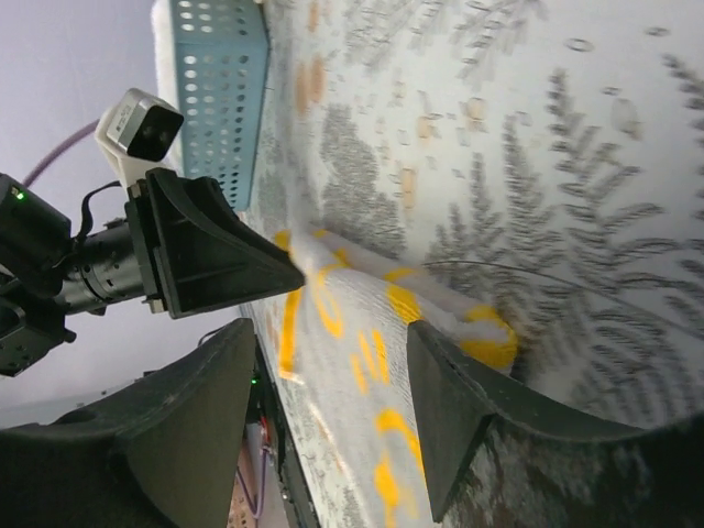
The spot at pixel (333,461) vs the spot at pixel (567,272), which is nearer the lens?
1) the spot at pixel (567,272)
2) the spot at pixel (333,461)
1
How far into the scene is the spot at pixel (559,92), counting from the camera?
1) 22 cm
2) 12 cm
2
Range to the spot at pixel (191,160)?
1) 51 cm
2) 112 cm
1
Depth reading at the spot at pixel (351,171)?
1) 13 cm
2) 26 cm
2
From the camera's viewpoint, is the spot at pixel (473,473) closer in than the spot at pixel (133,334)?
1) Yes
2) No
1
